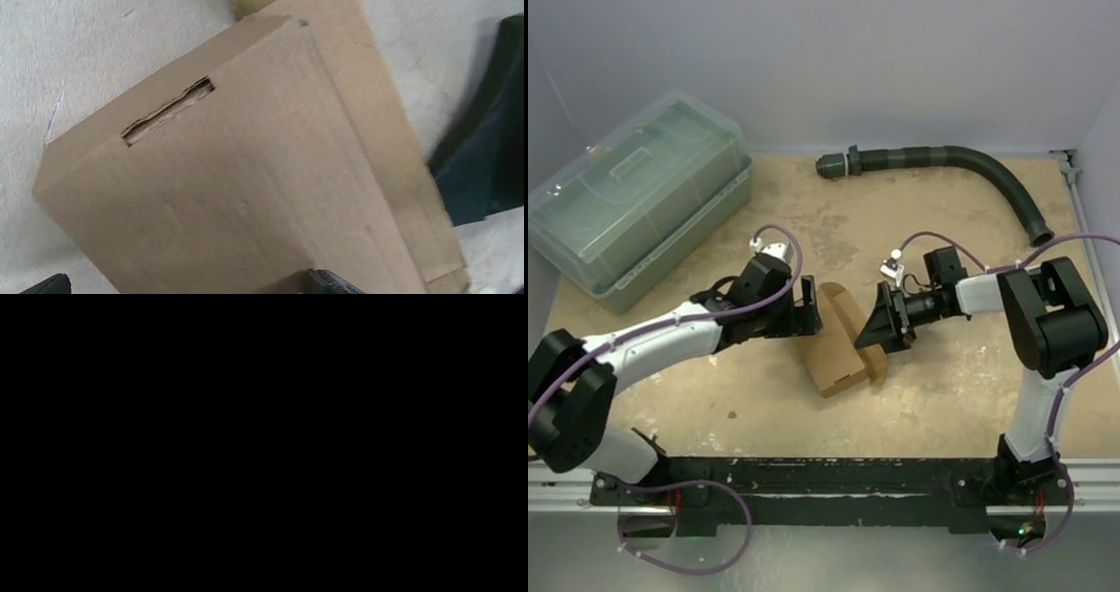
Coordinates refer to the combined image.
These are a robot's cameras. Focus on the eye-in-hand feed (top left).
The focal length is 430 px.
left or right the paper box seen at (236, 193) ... right
